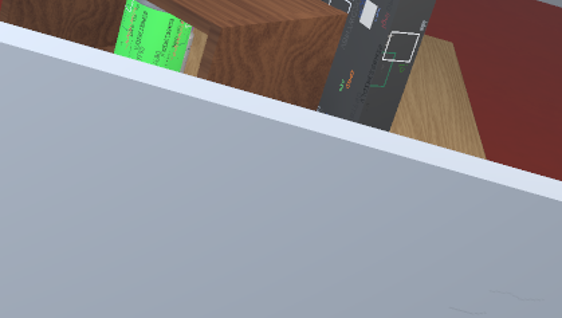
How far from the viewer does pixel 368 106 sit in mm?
1468

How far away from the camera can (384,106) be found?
148.1 centimetres

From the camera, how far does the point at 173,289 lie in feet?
1.556

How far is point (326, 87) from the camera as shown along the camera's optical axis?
1.524 m

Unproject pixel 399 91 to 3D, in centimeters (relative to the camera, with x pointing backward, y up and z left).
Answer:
(-148.1, 7.9, -13.9)

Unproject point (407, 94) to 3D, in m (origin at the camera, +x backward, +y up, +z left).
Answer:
(-2.023, 0.103, -0.203)

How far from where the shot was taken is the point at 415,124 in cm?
190.8

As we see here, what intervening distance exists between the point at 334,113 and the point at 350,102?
34 millimetres

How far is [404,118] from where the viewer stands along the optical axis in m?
1.916

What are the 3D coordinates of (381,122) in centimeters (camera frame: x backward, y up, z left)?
(-149.1, 4.3, -11.9)

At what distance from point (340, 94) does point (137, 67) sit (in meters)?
1.056

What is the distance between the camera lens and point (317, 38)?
1.201 meters

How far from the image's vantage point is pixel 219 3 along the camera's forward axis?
1.137 m

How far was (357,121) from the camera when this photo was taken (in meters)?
1.472
